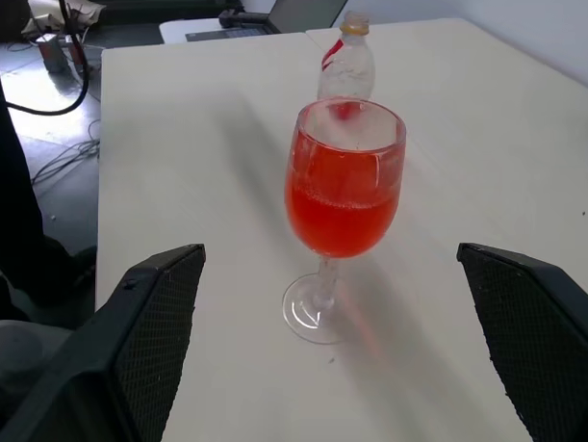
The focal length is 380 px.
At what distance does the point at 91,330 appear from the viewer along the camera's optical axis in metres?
0.061

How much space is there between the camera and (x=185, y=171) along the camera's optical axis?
1.446 ft

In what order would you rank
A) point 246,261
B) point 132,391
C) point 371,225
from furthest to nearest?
point 246,261, point 371,225, point 132,391

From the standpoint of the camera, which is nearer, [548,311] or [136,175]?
[548,311]

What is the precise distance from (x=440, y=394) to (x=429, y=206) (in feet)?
0.683

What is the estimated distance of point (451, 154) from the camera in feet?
1.629

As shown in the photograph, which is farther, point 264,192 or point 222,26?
point 222,26

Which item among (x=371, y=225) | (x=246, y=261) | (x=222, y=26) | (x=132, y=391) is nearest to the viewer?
(x=132, y=391)

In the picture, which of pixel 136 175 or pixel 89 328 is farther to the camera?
pixel 136 175

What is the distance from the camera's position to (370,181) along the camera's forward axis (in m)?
0.200

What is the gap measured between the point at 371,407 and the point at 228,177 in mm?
281

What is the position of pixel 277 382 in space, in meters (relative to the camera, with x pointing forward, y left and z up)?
(0.278, 0.012, -0.118)

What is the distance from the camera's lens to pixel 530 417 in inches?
2.93

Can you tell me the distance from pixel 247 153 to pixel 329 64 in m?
0.142

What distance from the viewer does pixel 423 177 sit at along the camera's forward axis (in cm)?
45.8

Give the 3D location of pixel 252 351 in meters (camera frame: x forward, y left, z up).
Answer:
(0.294, 0.032, -0.100)

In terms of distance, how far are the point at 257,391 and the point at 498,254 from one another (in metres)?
0.228

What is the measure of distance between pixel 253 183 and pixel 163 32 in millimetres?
900

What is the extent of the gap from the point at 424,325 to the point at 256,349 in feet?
0.463

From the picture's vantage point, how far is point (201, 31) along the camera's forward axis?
112.0 centimetres

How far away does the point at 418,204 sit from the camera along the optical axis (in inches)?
16.66

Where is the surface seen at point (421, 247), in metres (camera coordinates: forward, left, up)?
(0.379, -0.126, -0.026)

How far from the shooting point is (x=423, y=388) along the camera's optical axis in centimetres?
28.1
